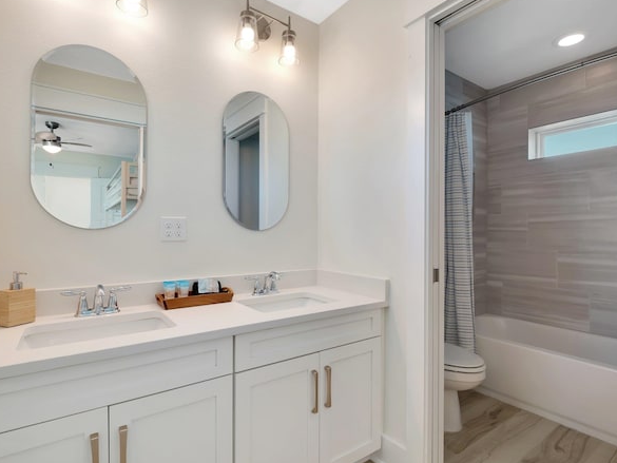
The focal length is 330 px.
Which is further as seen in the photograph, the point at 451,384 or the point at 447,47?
the point at 447,47

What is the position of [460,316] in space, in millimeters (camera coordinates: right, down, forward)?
(1057, 597, 2268)

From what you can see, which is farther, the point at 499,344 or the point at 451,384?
the point at 499,344

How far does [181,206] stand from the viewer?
164 cm

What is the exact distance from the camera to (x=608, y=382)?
5.96 ft

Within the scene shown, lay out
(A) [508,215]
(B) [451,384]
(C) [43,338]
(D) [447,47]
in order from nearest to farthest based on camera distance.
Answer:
1. (C) [43,338]
2. (B) [451,384]
3. (D) [447,47]
4. (A) [508,215]

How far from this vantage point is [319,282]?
208 cm

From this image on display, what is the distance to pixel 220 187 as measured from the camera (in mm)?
1751

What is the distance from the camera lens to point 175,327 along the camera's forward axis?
3.83ft

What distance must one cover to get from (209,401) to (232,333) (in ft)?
0.79

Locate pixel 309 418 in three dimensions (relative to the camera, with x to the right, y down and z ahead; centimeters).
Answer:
(0, 80, 138)

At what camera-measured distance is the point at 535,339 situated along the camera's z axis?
263cm

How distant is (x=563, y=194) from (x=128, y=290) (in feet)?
9.89

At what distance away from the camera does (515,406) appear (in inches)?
87.4

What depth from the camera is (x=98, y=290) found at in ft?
4.44

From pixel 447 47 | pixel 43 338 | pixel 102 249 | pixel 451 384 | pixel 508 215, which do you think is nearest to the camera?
pixel 43 338

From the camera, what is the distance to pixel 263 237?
1913mm

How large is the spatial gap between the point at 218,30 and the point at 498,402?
9.69 feet

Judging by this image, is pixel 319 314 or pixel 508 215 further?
pixel 508 215

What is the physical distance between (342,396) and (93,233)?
4.36ft

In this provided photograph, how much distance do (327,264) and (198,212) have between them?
0.83 m

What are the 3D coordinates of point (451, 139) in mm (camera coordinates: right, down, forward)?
(1005, -641, 2304)

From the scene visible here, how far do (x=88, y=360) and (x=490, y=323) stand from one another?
2.90m
